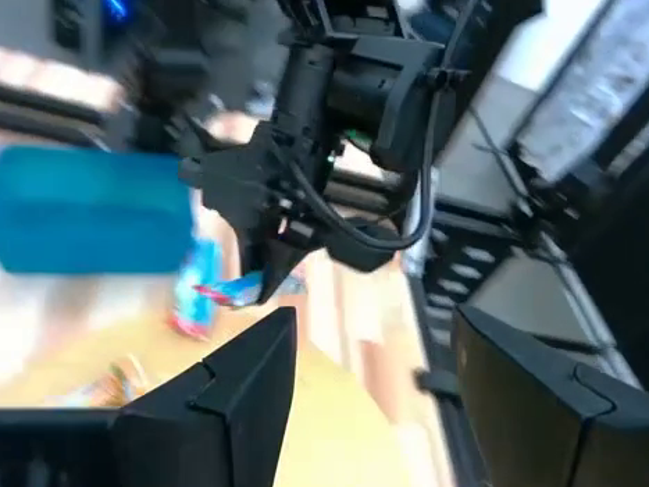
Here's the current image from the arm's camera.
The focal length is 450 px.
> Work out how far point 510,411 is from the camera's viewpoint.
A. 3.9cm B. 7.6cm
B.
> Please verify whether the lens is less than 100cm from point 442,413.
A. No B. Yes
B.
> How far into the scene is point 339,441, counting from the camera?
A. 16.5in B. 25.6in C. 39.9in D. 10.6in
A.
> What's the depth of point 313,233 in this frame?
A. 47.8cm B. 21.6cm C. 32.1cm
C.
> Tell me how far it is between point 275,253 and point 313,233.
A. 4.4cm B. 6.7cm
A.
